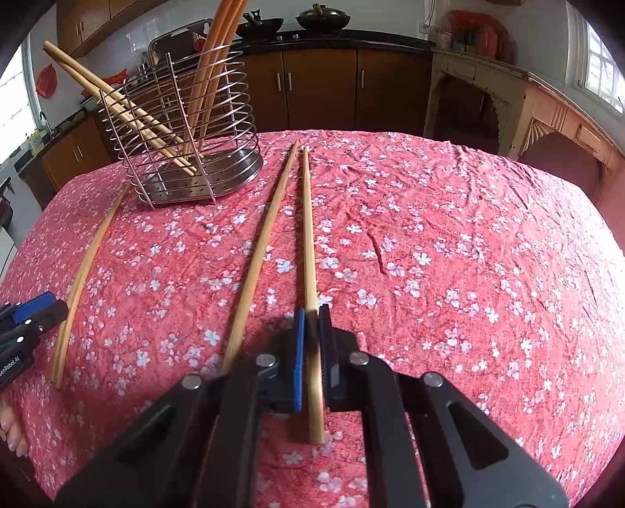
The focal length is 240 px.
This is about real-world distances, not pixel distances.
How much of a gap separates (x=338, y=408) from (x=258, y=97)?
1.42 m

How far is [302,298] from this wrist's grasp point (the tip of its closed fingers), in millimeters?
17

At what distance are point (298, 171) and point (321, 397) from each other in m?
0.20

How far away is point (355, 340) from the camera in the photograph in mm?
95

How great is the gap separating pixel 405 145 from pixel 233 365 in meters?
0.30

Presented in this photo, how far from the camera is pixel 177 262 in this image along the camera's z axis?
16.1cm

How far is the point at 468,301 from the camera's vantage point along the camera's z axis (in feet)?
0.43

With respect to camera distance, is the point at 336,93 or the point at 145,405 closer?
the point at 145,405

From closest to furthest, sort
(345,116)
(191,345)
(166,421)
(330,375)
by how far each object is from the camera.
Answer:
(166,421) < (330,375) < (191,345) < (345,116)

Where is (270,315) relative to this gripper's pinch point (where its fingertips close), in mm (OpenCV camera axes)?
(-25, -2, 4)

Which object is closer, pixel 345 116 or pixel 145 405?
pixel 145 405

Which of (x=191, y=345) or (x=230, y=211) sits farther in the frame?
(x=230, y=211)

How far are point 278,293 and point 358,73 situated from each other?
4.264 ft

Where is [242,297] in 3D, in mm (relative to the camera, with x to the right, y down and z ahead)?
(-41, 25, 135)

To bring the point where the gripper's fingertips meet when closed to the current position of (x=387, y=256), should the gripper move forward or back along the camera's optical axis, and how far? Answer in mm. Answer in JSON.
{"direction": "forward", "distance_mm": 28}

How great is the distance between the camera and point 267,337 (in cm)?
12.4

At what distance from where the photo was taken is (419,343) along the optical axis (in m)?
0.12

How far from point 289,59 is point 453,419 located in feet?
4.52

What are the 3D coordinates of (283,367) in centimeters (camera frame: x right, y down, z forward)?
(-1.0, 4.0, 7.9)

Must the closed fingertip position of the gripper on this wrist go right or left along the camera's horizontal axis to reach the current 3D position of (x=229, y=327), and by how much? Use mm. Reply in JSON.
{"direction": "left", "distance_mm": 48}

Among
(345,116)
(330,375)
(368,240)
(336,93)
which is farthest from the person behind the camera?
(345,116)

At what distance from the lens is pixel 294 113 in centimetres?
118.3

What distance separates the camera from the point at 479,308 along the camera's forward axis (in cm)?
12.6

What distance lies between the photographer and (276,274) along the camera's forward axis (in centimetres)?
15.1

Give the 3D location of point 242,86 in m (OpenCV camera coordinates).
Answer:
(-0.377, -0.922, 1.037)

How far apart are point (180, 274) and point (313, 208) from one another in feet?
0.38

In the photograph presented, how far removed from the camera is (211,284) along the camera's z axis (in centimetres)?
14.8
